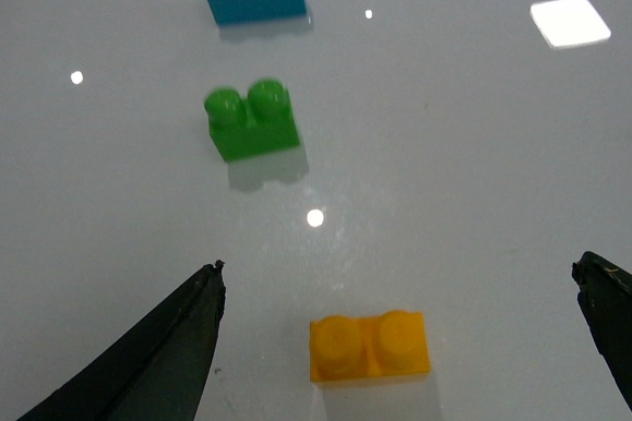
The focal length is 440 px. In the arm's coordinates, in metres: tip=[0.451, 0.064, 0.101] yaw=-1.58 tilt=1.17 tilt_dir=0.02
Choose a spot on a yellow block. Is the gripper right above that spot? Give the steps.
Yellow block: pixel (370, 345)
Spot straight below the gripper: (377, 382)
Error right in the picture ≈ -0.003 m
Error up in the picture ≈ 0.015 m
Picture right, in the arm's axes = (cos(yaw), sin(yaw)) = (cos(-1.58), sin(-1.58)) = (-0.009, -1.000)
Picture up, in the arm's axes = (-sin(yaw), cos(yaw)) = (1.000, -0.009)
Move = error right · picture right + error up · picture up = -0.003 · (-0.009, -1.000) + 0.015 · (1.000, -0.009) = (0.015, 0.003) m
Target = tip + move = (0.451, 0.064) + (0.015, 0.003) = (0.466, 0.067) m
Length of the move = √(0.015² + 0.003²) = 0.015 m
Lined up (within 0.02 m)? 0.015 < 0.02, so yes
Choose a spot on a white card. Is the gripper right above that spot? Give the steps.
White card: pixel (569, 22)
Spot straight below the gripper: (377, 382)
Error right in the picture ≈ 0.199 m
Error up in the picture ≈ 0.324 m
Picture right, in the arm's axes = (cos(yaw), sin(yaw)) = (cos(-1.58), sin(-1.58)) = (-0.009, -1.000)
Picture up, in the arm's axes = (-sin(yaw), cos(yaw)) = (1.000, -0.009)
Move = error right · picture right + error up · picture up = 0.199 · (-0.009, -1.000) + 0.324 · (1.000, -0.009) = (0.322, -0.202) m
Target = tip + move = (0.451, 0.064) + (0.322, -0.202) = (0.773, -0.138) m
Length of the move = √(0.322² + (-0.202)²) = 0.380 m
Lined up (within 0.02 m)? 0.380 ≥ 0.02, so no
